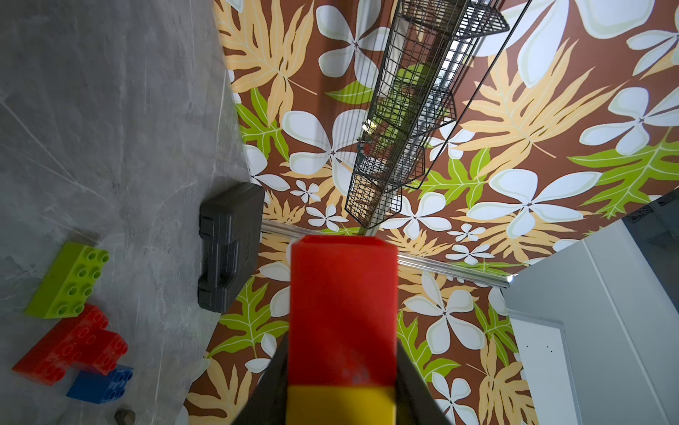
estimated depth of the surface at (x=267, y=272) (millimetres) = 810
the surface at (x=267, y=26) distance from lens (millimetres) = 411
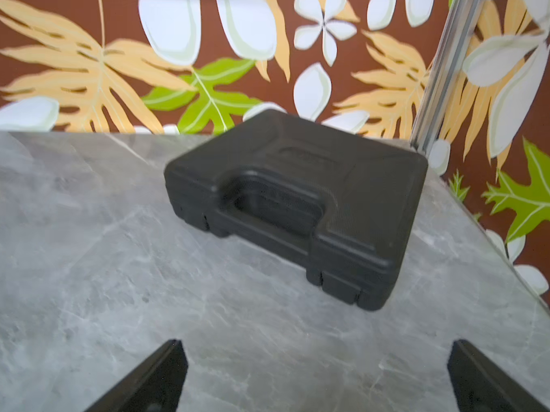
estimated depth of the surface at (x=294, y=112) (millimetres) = 483
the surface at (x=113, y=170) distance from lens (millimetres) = 386
